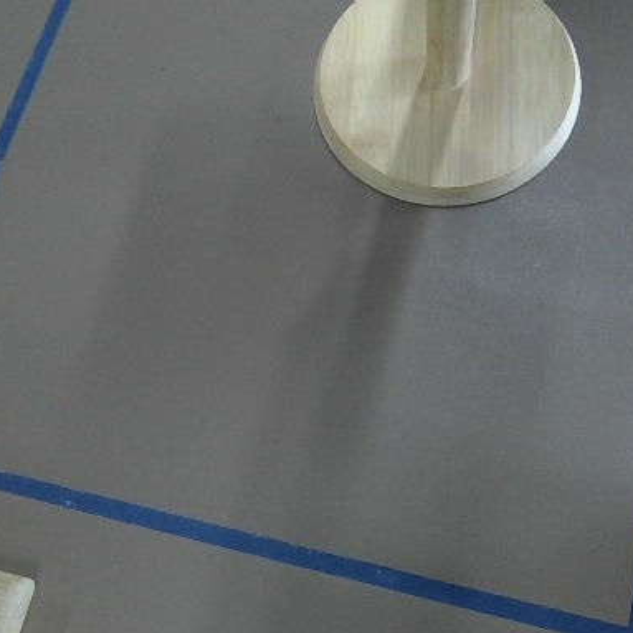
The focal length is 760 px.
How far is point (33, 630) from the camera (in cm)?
37.6
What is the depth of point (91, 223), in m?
0.430
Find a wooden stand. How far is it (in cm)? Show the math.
Location: (448, 98)
Endpoints: (316, 103), (577, 103)
Apparent size = 577 - 316 = 261 px
Actual size ≈ 14.6 cm
Distance from the camera = focal length · actual size / apparent size = 760 · 14.6 / 261 = 42.5 cm
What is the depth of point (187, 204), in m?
0.431
